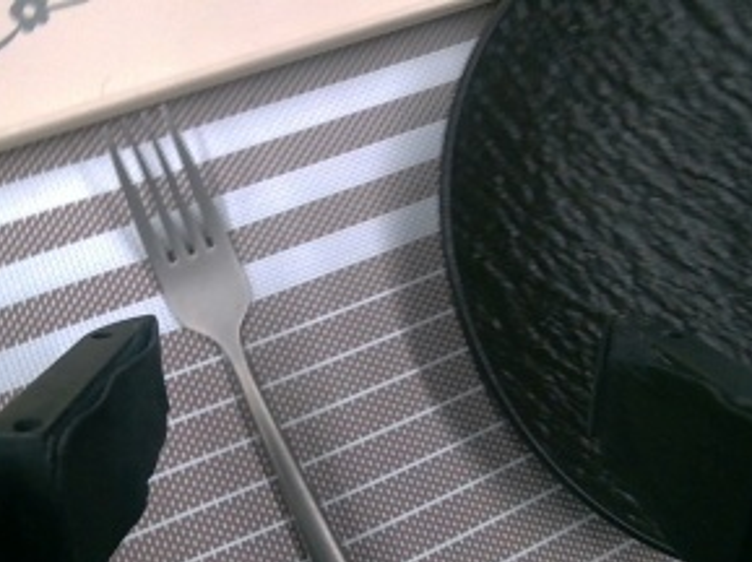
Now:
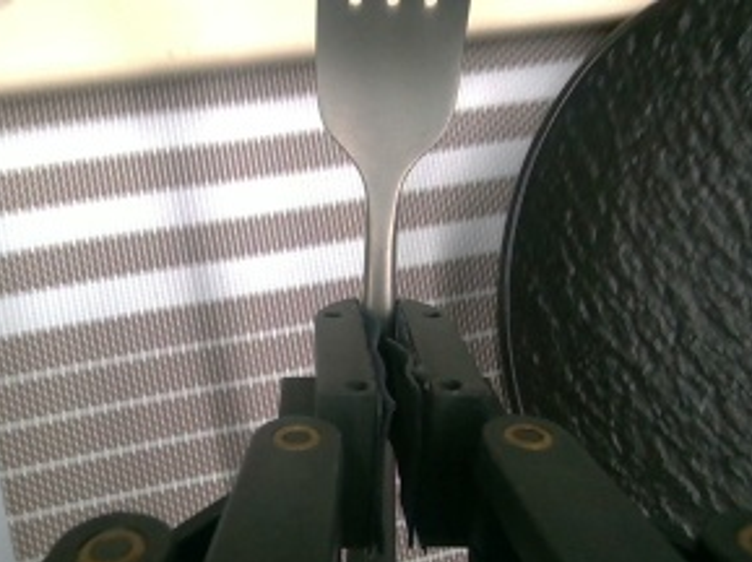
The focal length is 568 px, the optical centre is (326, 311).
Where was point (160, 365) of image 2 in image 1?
hidden
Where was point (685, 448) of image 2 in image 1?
hidden
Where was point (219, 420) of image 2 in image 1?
[199, 448]
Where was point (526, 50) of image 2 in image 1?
[429, 38]
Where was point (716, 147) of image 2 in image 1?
[628, 91]
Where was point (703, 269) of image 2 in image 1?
[644, 208]
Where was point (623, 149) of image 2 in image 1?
[538, 109]
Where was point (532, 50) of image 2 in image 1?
[434, 37]
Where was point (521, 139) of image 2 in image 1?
[442, 120]
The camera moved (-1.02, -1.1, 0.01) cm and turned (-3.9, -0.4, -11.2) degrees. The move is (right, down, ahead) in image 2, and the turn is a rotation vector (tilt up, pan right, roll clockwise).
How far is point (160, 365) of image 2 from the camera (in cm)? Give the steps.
Match in image 1: hidden, so can't triangulate
Depth ~ 16.3 cm
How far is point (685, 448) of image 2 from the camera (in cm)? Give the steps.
Match in image 1: hidden, so can't triangulate
Depth ~ 17.6 cm
